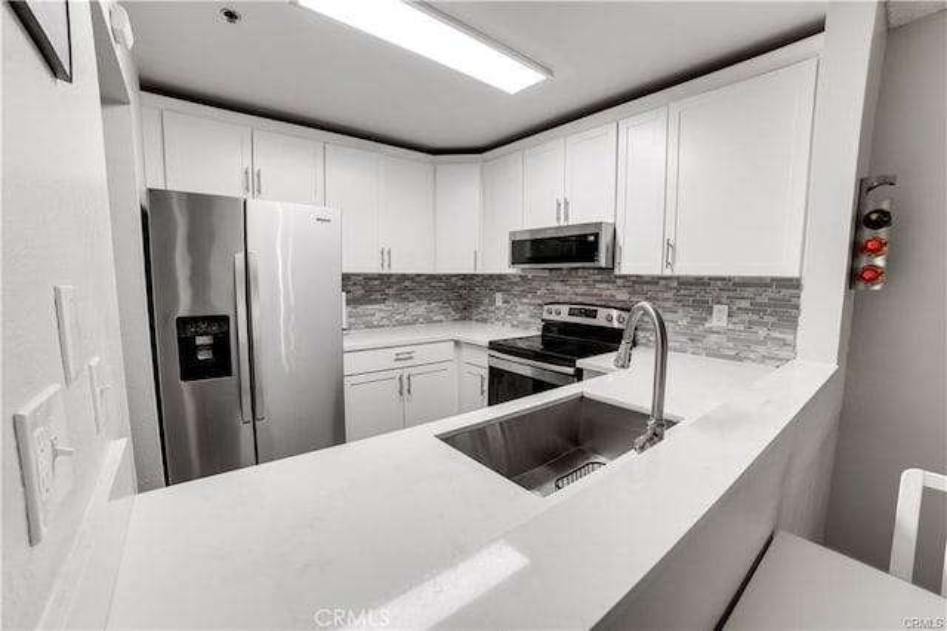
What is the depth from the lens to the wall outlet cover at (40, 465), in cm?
35.8
